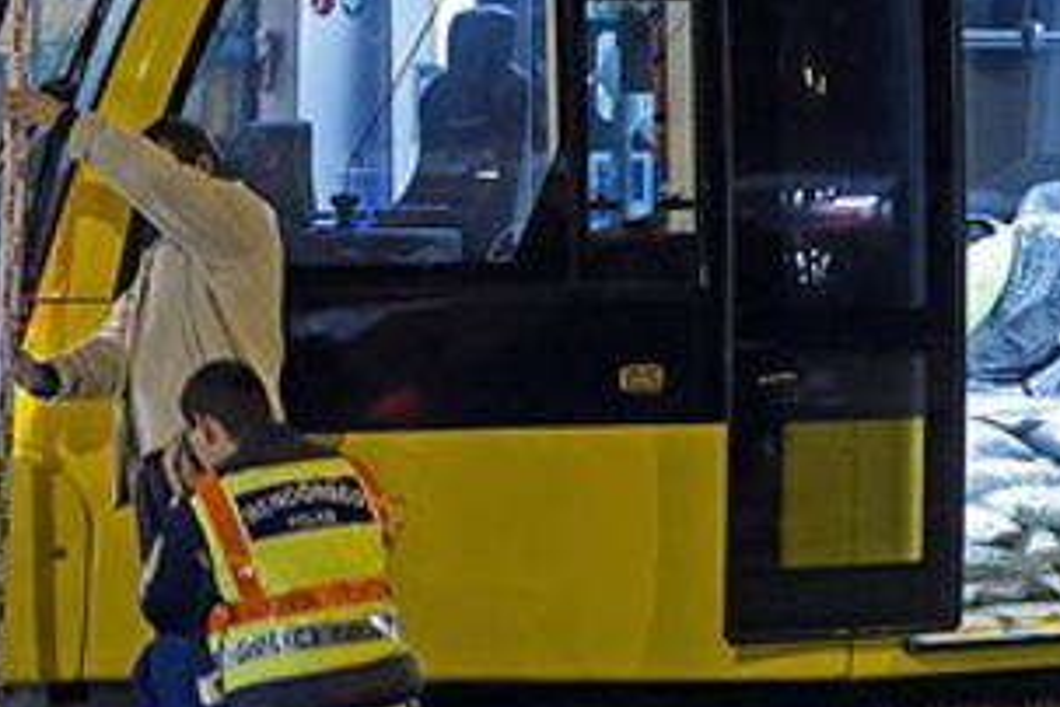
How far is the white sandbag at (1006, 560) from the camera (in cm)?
1018.8
